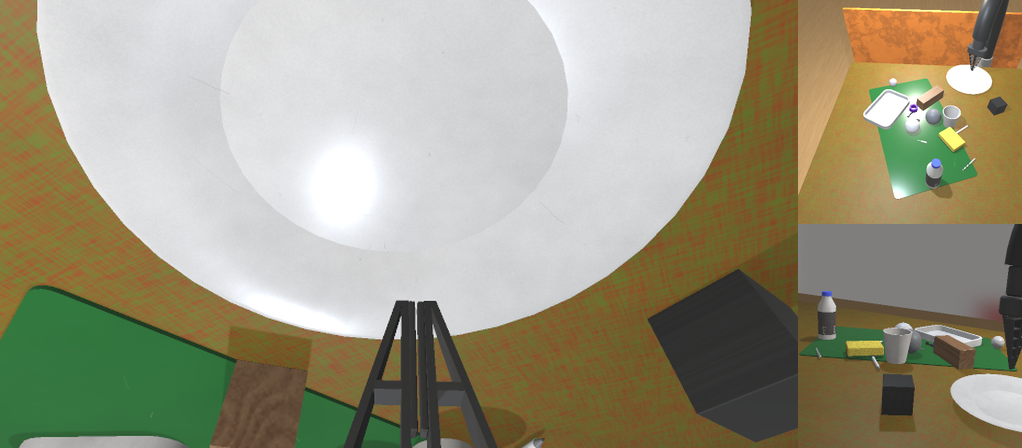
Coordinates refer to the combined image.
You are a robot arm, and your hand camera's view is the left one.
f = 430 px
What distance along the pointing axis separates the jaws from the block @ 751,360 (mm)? 36 millimeters
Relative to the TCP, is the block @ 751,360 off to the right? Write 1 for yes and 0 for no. 1
